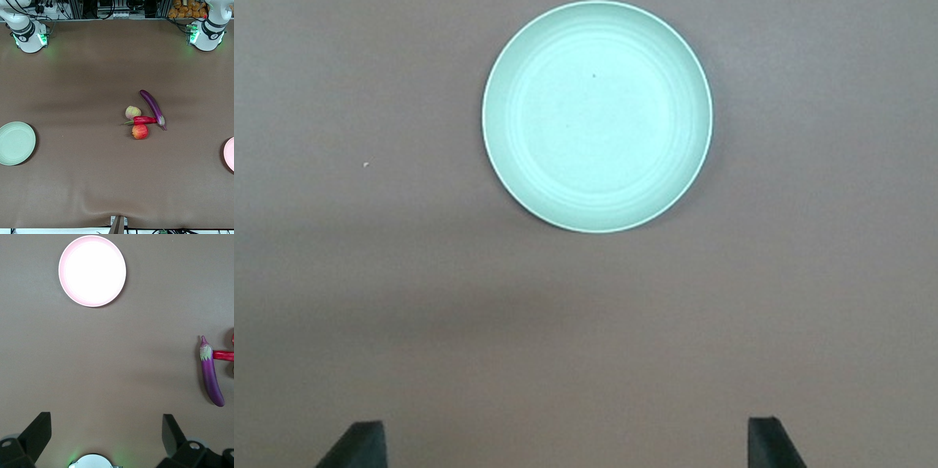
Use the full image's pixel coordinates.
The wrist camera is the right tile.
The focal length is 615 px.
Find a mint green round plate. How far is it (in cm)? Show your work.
Location: (596, 116)
Endpoints: (596, 0), (596, 233)
Span in the image = 233 − 0 = 233 px
True span ≈ 22.8 cm
Distance = focal length × true span / span in the image = 615 × 22.8 / 233 = 60.2 cm
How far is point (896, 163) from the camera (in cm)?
62.8
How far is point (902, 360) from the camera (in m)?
0.657
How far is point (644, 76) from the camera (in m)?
0.613
